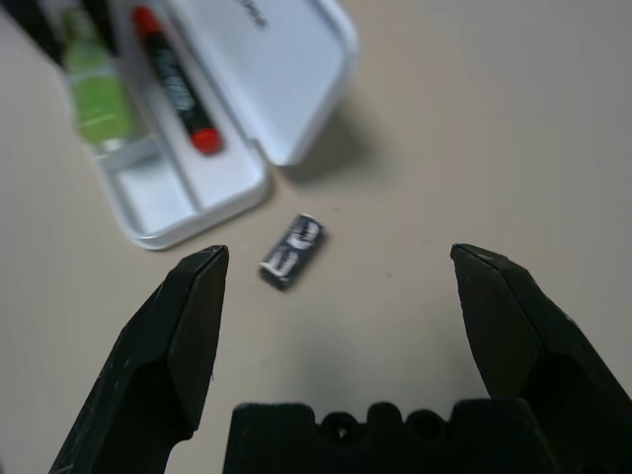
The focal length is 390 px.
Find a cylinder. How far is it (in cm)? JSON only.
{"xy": [293, 253], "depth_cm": 21.3}
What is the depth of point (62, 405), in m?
0.19
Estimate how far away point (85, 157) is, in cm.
23.9
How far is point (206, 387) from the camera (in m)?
0.10
